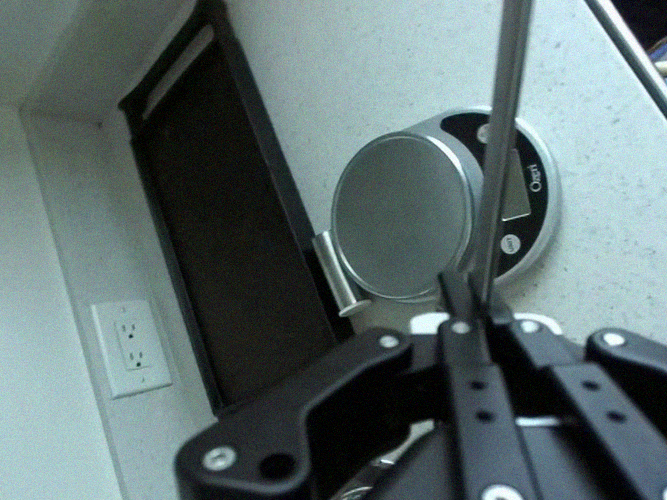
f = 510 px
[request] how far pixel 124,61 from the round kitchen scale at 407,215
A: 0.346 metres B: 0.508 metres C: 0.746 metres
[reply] B
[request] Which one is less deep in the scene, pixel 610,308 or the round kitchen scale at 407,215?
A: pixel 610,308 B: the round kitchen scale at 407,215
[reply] A
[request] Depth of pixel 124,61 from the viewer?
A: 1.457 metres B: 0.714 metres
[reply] B
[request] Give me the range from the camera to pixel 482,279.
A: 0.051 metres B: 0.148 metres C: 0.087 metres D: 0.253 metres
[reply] B
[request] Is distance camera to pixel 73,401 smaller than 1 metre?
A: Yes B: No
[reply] A
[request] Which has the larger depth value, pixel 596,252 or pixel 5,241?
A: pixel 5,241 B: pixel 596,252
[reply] A
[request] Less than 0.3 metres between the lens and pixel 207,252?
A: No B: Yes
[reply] A
